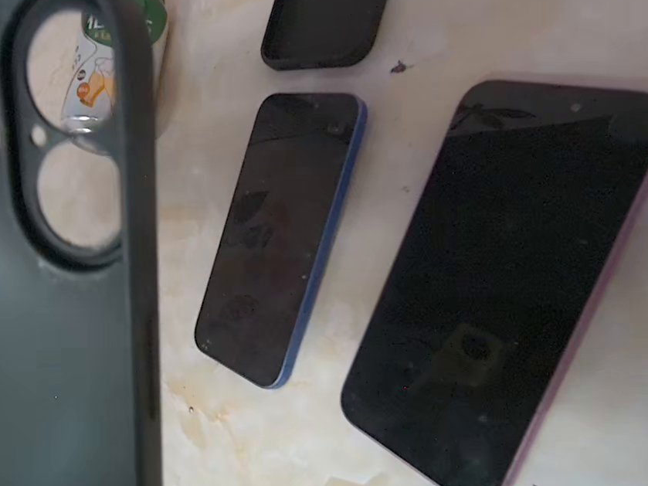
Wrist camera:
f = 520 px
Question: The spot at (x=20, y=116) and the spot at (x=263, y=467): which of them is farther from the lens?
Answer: The spot at (x=263, y=467)

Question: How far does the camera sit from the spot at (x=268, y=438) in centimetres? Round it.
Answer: 27 centimetres

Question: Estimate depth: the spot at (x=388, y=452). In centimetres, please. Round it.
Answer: 23 centimetres

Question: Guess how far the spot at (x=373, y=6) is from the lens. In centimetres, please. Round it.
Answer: 29 centimetres

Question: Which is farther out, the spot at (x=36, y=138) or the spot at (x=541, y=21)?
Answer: The spot at (x=541, y=21)

